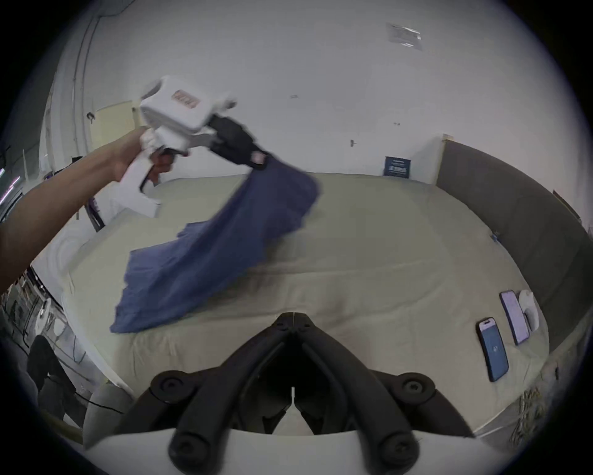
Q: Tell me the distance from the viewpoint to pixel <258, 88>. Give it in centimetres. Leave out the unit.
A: 77.6
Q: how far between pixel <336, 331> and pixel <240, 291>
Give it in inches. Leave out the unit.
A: 7.9
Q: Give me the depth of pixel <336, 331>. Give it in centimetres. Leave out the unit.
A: 26.3
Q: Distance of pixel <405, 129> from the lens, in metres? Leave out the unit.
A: 0.782
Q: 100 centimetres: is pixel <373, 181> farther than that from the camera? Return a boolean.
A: false
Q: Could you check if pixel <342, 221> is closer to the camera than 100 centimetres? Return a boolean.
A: true
